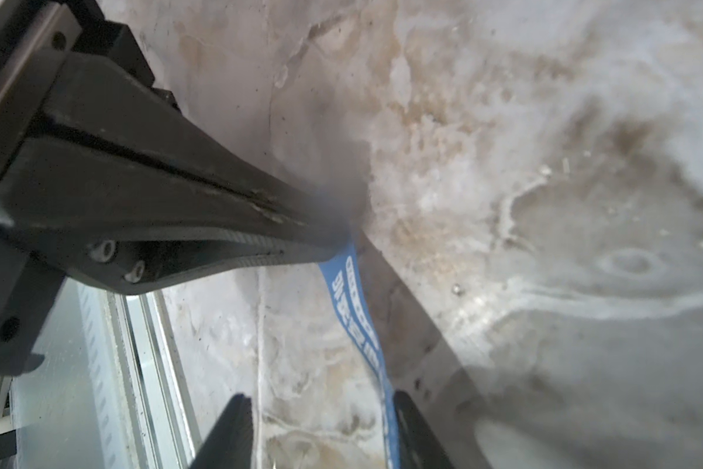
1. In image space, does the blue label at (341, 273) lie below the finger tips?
No.
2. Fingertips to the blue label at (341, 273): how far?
I'd put it at 1.4 inches.
